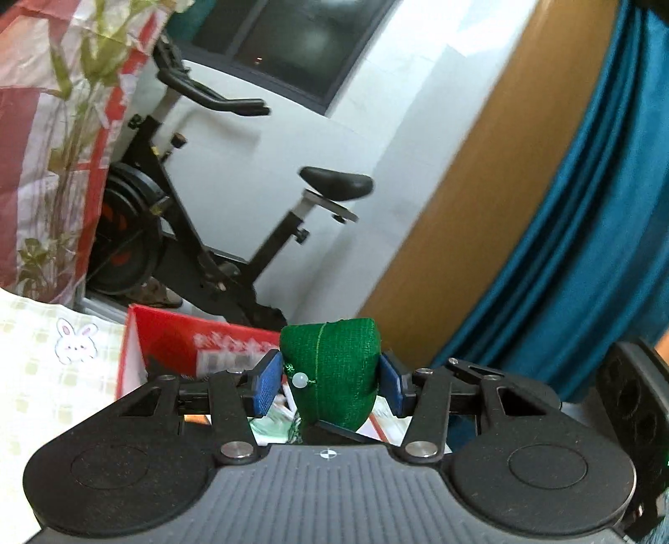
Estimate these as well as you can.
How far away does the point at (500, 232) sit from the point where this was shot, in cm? Roughly 77.1 cm.
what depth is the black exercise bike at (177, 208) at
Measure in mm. 934 mm.
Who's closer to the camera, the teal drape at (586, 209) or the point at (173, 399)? It's the point at (173, 399).
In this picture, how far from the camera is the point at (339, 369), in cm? 13.2 cm, roughly.
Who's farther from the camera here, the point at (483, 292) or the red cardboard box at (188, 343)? Probably the point at (483, 292).
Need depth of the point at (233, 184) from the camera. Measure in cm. Maybe 118.8 cm.
